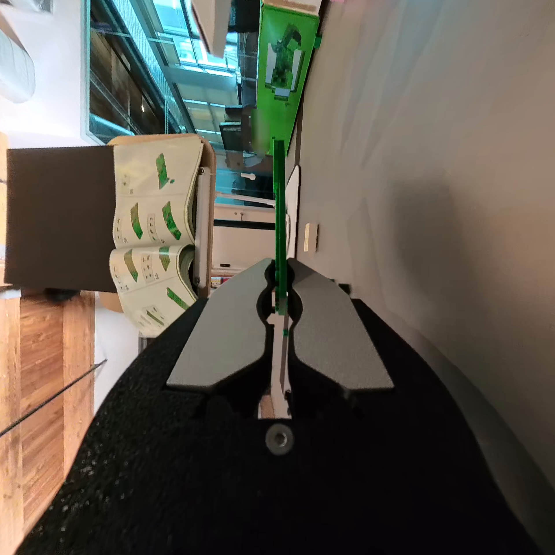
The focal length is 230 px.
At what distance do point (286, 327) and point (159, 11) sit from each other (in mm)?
6254

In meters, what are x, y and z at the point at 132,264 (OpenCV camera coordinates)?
(-0.252, -0.022, 0.406)

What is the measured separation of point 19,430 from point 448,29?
408.8cm

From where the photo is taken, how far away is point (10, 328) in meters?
2.342

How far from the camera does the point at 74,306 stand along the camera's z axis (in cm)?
349.7

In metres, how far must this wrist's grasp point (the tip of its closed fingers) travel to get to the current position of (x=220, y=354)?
0.081

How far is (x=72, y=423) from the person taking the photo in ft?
11.796

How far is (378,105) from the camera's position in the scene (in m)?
0.151

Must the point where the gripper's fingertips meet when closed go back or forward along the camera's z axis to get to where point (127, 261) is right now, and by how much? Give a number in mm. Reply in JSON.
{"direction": "forward", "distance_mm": 270}

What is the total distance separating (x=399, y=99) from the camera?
0.423 feet

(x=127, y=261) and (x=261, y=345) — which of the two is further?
(x=127, y=261)

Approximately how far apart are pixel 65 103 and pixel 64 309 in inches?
107.78

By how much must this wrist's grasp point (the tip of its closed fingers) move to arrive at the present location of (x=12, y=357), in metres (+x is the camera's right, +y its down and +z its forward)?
(-2.700, 0.821, 2.232)

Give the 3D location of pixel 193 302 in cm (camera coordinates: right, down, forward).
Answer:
(-13.7, 4.0, 37.8)

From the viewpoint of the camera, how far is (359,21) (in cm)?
18.6

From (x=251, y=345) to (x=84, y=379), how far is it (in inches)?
190.80

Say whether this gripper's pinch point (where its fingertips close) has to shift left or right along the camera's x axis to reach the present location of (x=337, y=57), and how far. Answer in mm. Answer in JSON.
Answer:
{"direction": "right", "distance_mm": 60}

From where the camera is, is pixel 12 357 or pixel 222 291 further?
pixel 12 357

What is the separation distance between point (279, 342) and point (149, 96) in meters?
6.192

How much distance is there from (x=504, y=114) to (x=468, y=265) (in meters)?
0.049

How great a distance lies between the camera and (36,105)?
220.9cm

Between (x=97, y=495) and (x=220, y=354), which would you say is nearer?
(x=97, y=495)

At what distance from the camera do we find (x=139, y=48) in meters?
3.836

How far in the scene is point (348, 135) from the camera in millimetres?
196

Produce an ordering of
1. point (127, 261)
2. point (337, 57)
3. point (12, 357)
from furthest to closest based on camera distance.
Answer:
point (12, 357), point (127, 261), point (337, 57)

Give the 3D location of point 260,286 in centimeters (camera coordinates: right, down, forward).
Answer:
(-0.7, 0.4, 10.3)

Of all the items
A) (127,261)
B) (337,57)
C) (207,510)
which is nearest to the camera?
(207,510)
